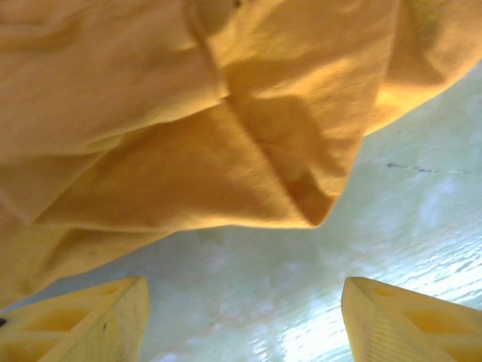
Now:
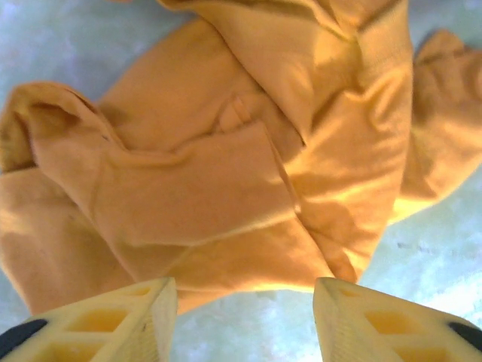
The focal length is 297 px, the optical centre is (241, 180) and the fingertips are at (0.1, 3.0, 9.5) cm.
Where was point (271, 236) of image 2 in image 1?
[206, 152]
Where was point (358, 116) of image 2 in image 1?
out of view
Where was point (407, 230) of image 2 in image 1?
[402, 144]
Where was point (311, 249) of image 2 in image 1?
[260, 166]
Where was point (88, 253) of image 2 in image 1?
out of view
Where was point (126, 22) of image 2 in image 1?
out of view
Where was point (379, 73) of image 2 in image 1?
out of view
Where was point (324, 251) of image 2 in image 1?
[280, 170]
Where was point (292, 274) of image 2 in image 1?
[235, 202]
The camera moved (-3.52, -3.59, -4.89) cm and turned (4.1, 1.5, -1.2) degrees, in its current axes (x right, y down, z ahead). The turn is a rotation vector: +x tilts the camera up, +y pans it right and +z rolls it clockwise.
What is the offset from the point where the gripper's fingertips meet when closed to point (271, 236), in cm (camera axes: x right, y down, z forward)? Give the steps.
Match in image 1: (206, 152)
Lens distortion: small
Corrected for the turn = (206, 152) rotated by (-4.1, -1.5, 1.2) degrees = (199, 172)
Parallax in x = 199 - 271 = -72 px
Pixels from centre = 199 - 241 = -42 px
Depth = (focal length * move right - pixels from centre * move ahead) / parallax = (297 * (-3.52) - (-42) * (-4.89)) / (-72) = (-1045.44 - 205.38) / (-72) = -1250.82 / (-72) = 17.4 cm
Right of the camera = (x - centre x) * depth / focal length = (271 - 241) * 17.4 / 297 = 1.8 cm
Down from the camera = (y - centre y) * depth / focal length = (236 - 180) * 17.4 / 297 = 3.3 cm
Offset = (right, down, depth) - fingertips = (1.8, 3.3, 17.4) - (0.1, 3.0, 9.5) = (1.7, 0.3, 7.9) cm
Would closing now pinch that exact spot? no
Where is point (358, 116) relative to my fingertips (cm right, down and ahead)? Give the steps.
Match in image 1: out of view, so can't triangulate
Depth by eye ≈ 16.6 cm
Right of the camera = (x - centre x) * depth / focal length = (358 - 241) * 16.6 / 297 = 6.5 cm
Down from the camera = (y - centre y) * depth / focal length = (116 - 180) * 16.6 / 297 = -3.6 cm
Offset = (right, down, depth) - fingertips = (6.5, -3.6, 16.6) - (0.1, 3.0, 9.5) = (6.4, -6.6, 7.1) cm
Would closing now pinch that exact spot? no
